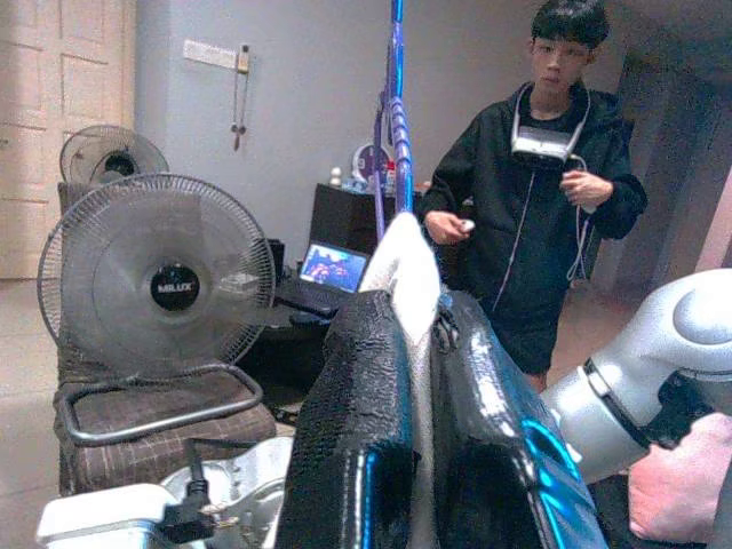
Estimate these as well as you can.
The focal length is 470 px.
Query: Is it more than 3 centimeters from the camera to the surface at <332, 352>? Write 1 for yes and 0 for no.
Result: 1
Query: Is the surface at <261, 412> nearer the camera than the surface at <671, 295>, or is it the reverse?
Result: The surface at <671, 295>
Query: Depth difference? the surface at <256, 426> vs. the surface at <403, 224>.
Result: Approx. 99 centimeters
